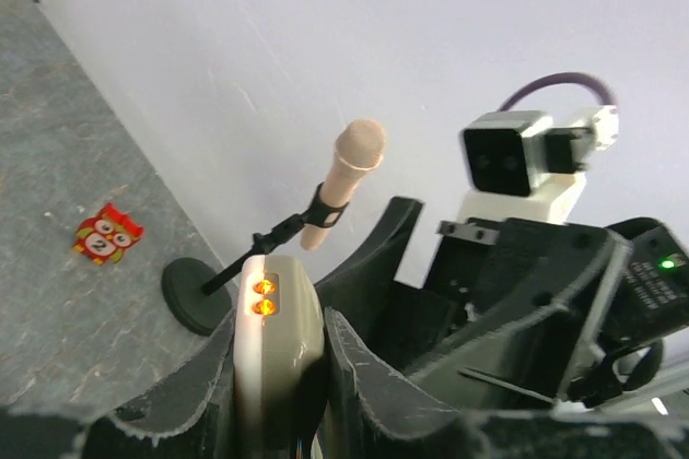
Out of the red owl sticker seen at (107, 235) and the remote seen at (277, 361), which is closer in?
The remote.
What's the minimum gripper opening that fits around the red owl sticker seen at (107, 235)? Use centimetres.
5.2 centimetres.
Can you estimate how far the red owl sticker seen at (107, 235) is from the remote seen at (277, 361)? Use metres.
0.449 metres.
